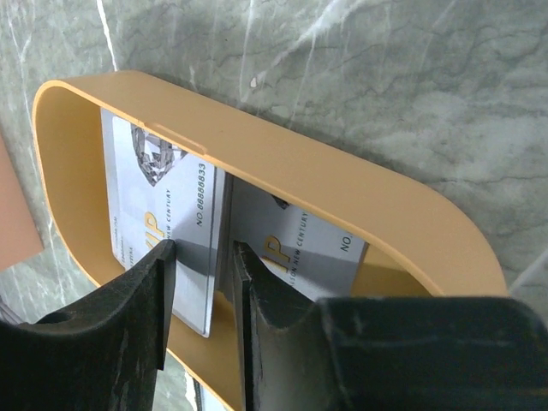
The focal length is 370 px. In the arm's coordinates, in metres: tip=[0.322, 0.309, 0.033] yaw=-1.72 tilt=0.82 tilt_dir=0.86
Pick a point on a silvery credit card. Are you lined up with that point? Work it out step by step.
Silvery credit card: at (165, 184)
Going straight down, the gripper lands at: (204, 250)
Error right in the image ≈ -0.012 m
Error up in the image ≈ 0.027 m
Image right, in the arm's axes = (cos(yaw), sin(yaw)) = (cos(-1.72), sin(-1.72)) = (-0.149, -0.989)
Image up, in the arm's axes = (-sin(yaw), cos(yaw)) = (0.989, -0.149)
Move = error right × image right + error up × image up = -0.012 × (-0.149, -0.989) + 0.027 × (0.989, -0.149) = (0.028, 0.008) m
Goal = tip + move = (0.322, 0.309) + (0.028, 0.008) = (0.350, 0.317) m
Length of the move = √(0.028² + 0.008²) = 0.029 m
Lined up (within 0.02 m)? 0.029 ≥ 0.02, so no
